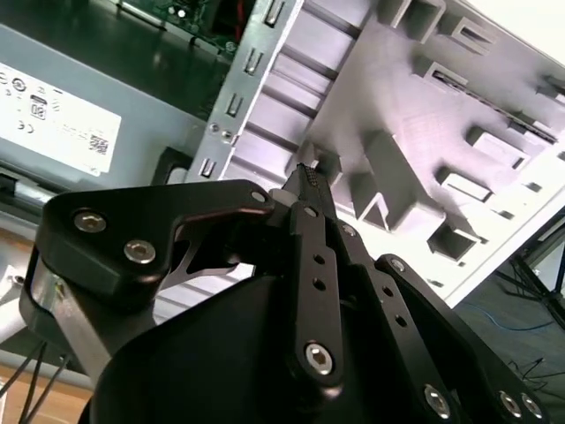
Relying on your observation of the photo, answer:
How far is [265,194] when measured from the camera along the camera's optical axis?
0.12 m

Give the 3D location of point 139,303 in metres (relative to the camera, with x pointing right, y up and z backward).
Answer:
(-0.030, -0.020, -0.074)

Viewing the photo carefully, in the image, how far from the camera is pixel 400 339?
0.08m

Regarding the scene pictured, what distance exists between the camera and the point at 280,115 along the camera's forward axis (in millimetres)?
340

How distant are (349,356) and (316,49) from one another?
28.8cm

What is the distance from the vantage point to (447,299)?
0.46 meters

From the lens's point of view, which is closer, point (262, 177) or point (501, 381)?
point (501, 381)

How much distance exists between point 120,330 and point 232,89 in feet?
0.41

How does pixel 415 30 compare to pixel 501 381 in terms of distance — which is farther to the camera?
pixel 415 30

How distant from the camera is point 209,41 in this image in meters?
0.29

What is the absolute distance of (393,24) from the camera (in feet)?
0.84

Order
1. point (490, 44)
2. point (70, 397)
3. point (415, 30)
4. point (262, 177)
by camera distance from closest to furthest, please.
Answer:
point (415, 30) → point (490, 44) → point (262, 177) → point (70, 397)

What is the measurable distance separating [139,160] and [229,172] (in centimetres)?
17.7

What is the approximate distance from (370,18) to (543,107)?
7.17 inches

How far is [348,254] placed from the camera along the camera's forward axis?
0.11 m

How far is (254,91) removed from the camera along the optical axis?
0.530 ft

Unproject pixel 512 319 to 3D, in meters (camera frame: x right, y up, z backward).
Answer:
(1.098, -0.523, -1.644)

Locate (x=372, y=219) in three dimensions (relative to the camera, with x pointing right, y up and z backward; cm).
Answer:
(9.2, -1.0, -35.5)

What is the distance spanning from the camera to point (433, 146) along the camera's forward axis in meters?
0.34

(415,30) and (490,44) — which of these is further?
(490,44)

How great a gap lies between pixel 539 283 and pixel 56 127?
1415mm

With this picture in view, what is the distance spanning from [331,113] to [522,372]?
221.5cm

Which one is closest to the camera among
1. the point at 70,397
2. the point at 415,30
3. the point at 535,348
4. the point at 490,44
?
the point at 415,30
